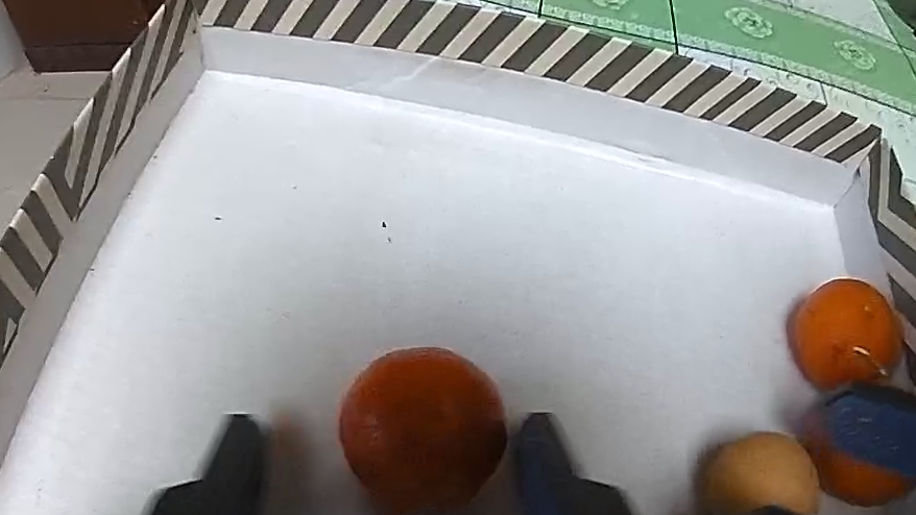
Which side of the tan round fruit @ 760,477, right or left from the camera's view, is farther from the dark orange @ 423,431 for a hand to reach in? Right
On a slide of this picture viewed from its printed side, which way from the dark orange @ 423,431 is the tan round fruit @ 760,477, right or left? Right
